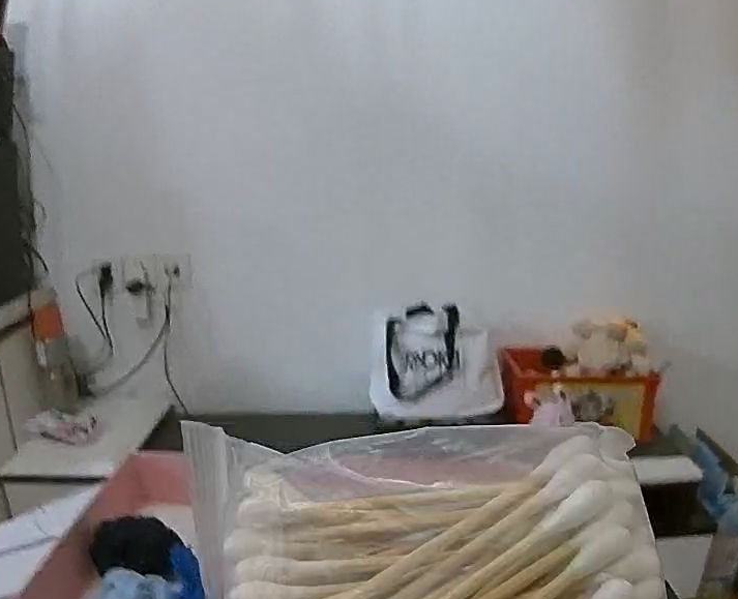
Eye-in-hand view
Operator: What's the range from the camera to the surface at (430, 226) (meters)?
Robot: 1.47 m
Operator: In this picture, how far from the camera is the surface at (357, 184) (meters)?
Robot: 1.45 m
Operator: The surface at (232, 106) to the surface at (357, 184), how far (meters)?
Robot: 0.35 m
